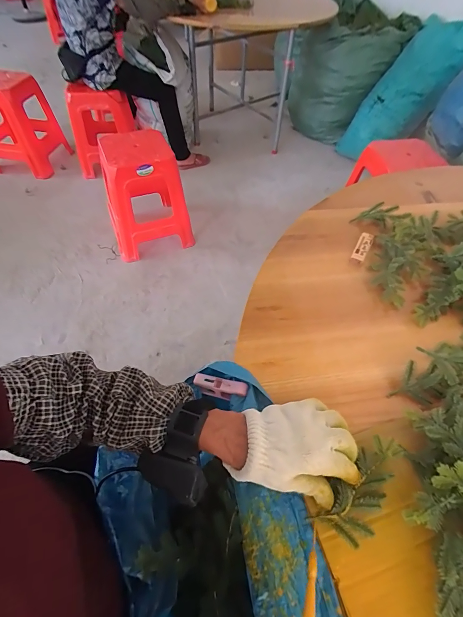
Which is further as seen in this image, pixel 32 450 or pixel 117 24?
pixel 117 24

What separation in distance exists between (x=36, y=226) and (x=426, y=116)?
2.440 m

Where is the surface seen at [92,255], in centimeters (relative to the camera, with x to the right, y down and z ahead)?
(-68.3, -26.0, 150.9)

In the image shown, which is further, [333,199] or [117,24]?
[117,24]

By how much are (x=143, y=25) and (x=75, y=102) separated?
49.9cm

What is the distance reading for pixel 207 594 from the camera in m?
0.382

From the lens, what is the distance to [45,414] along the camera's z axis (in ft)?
0.966

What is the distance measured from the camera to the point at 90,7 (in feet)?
3.879

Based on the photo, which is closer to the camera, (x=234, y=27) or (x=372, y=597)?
(x=372, y=597)

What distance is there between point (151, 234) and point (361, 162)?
1.071 metres

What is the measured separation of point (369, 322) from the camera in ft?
1.515

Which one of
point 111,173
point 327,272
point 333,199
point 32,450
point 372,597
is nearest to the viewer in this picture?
point 372,597

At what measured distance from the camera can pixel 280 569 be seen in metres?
0.280

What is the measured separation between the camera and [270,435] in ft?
0.976

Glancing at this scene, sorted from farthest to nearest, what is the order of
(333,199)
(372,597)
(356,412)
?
(333,199) → (356,412) → (372,597)

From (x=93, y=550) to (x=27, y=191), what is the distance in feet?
6.217

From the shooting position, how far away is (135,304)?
1.347 meters

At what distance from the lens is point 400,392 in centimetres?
39.0

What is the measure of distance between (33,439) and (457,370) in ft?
1.577

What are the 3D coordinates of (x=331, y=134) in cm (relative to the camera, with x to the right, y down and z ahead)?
(80.2, -140.1, 246.9)

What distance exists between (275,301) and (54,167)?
186.8 centimetres

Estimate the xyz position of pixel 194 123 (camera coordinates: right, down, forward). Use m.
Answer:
(-0.248, -1.240, 2.057)

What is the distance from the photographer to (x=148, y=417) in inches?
12.51
